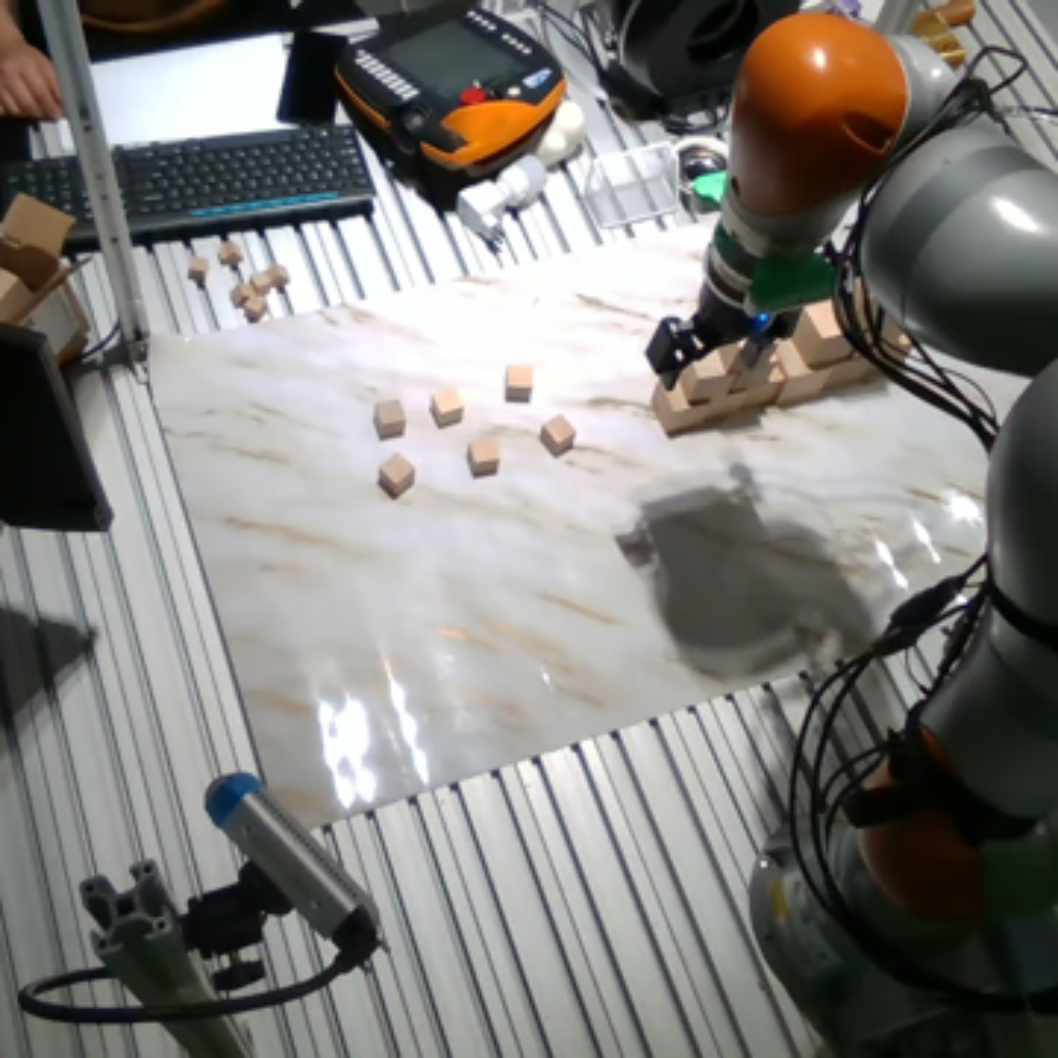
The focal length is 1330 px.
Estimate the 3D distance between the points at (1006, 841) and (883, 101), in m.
0.530
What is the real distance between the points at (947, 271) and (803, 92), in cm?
19.6
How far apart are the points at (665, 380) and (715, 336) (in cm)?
7.8
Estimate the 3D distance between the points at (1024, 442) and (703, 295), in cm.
52.6
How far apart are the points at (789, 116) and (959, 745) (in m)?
0.460
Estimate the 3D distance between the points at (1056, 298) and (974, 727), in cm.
29.0
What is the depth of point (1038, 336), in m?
0.833
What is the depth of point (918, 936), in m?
0.991
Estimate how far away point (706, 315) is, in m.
1.225
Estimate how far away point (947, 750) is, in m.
0.924
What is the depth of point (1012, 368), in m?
0.861
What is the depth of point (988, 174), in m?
0.840
